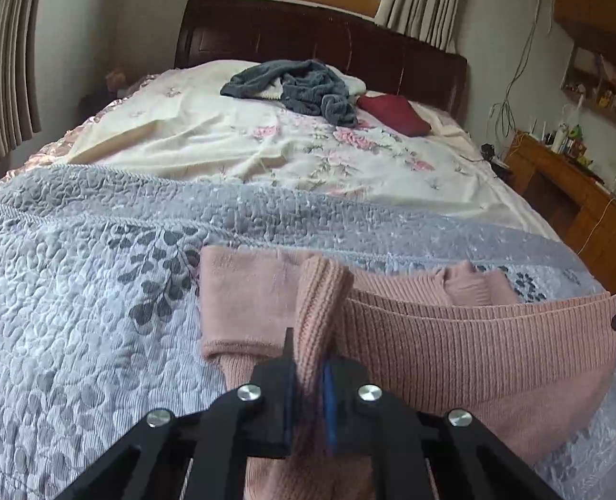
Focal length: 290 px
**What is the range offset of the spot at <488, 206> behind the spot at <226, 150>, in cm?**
10.0 cm

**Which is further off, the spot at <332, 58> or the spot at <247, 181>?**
the spot at <332, 58>

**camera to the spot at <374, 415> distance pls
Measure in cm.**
6.5 cm

